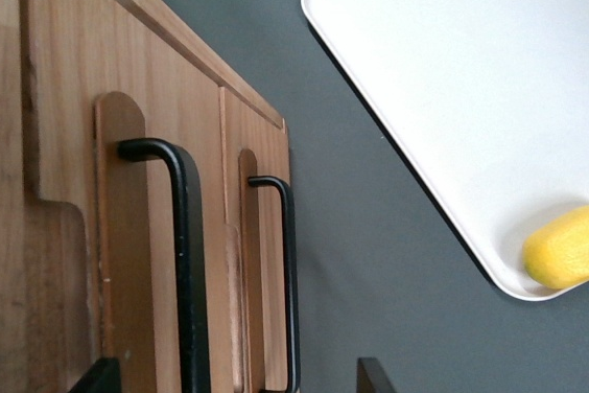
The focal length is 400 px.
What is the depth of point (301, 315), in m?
0.42
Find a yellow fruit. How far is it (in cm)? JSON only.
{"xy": [558, 251], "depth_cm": 30.6}
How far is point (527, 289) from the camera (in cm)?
34.8
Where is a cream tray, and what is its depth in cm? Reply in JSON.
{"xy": [422, 101], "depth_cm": 37.8}
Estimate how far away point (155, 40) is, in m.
0.20
